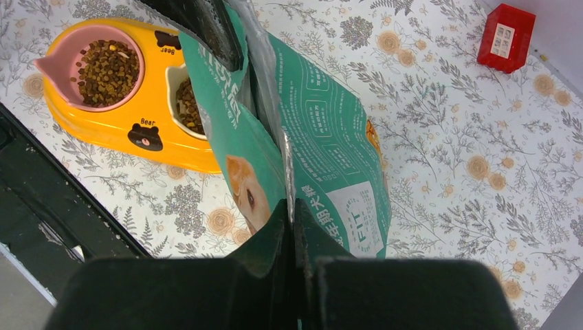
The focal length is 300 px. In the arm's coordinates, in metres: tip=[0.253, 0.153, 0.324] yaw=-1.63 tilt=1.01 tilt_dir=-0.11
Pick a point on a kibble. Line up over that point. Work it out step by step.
Kibble: pixel (189, 115)
Going straight down, the gripper lands at: (280, 206)
Gap right in the picture ≈ -0.134 m
Gap up in the picture ≈ 0.133 m
Picture right, in the arm's axes = (cos(yaw), sin(yaw)) = (cos(-1.63), sin(-1.63)) = (-0.059, -0.998)
Picture up, in the arm's axes = (-sin(yaw), cos(yaw)) = (0.998, -0.059)
Move = gap right · picture right + gap up · picture up = -0.134 · (-0.059, -0.998) + 0.133 · (0.998, -0.059) = (0.141, 0.126) m
Goal = tip + move = (0.253, 0.153) + (0.141, 0.126) = (0.394, 0.279) m
Distance to move = √(0.141² + 0.126²) = 0.189 m
Already lined up (within 0.02 m)? 0.189 ≥ 0.02, so no
